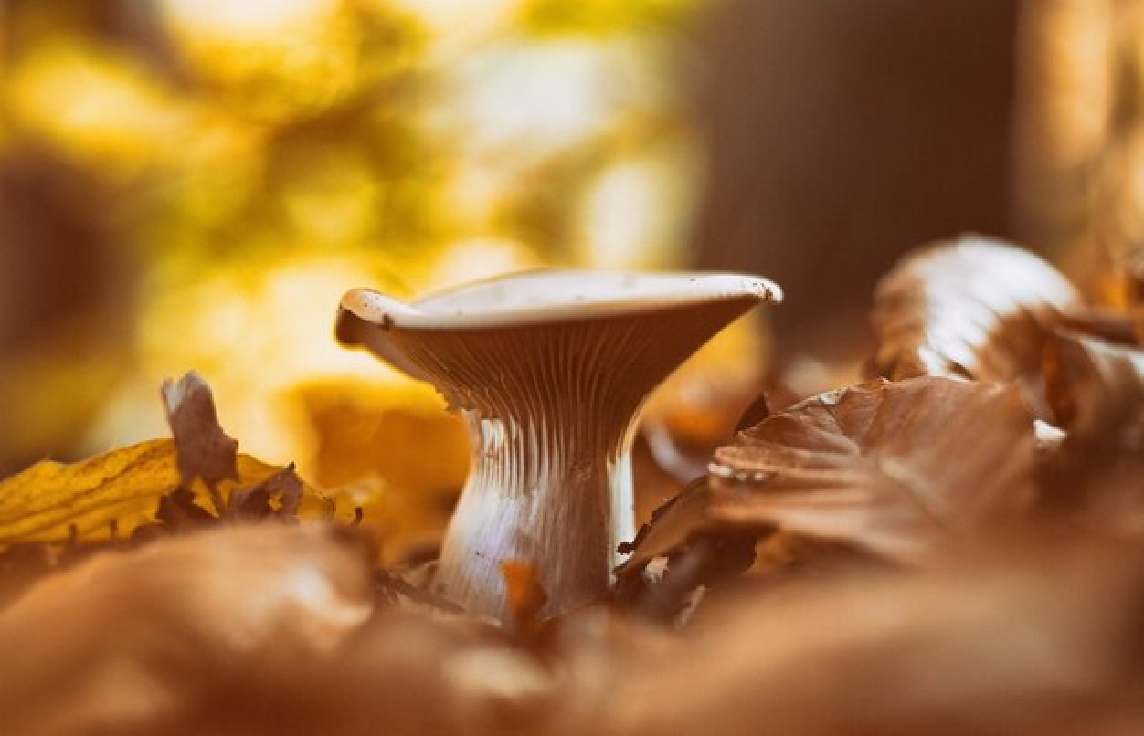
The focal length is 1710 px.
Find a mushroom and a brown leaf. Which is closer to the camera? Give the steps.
Mushroom: pixel (545, 406), depth: about 24.9 cm
Brown leaf: pixel (867, 472), depth: about 20.8 cm
Comparison: 20.8 < 24.9
Closer to the camera: brown leaf
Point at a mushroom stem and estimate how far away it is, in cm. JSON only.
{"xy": [541, 504], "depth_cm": 24.8}
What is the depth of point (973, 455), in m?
0.203
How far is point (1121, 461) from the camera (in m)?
0.213
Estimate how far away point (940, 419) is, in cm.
21.2
